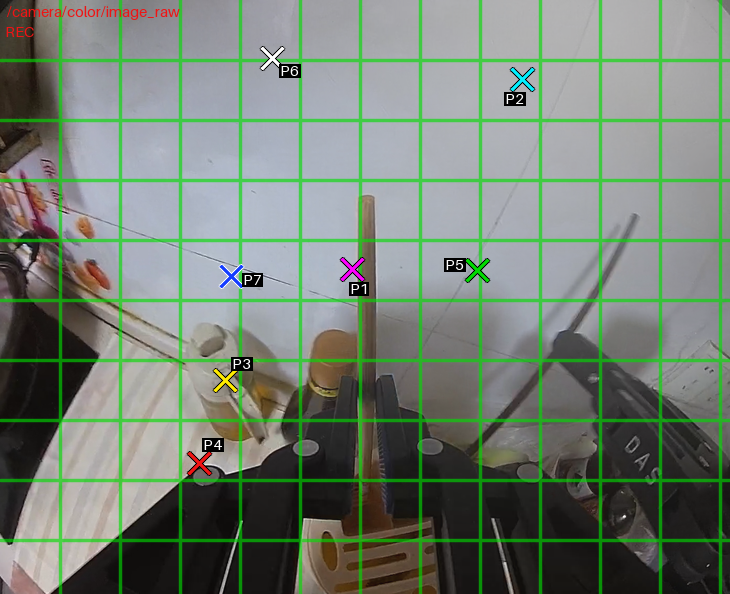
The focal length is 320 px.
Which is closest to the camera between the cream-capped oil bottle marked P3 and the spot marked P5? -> The spot marked P5
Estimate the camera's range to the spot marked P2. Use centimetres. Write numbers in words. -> Eleven centimetres
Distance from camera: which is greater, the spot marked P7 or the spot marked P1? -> The spot marked P7
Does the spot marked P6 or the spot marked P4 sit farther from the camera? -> The spot marked P4
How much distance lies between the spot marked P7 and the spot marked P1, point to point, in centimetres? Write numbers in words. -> Eleven centimetres
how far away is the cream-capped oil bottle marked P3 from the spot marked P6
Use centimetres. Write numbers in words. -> Twenty-four centimetres
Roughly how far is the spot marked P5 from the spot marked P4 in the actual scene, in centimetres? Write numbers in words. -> Thirty-eight centimetres
